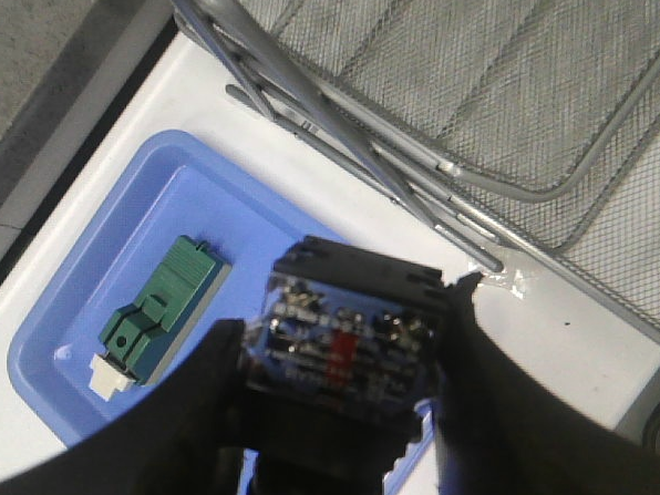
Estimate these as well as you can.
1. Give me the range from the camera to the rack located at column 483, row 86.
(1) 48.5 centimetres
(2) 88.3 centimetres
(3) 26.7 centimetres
3
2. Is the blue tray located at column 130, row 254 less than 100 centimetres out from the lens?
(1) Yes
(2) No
1
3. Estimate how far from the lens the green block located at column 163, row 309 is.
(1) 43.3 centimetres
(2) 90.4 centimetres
1
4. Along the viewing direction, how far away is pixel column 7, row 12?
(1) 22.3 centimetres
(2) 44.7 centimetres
2
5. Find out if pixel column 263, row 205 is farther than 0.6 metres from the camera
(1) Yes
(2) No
2
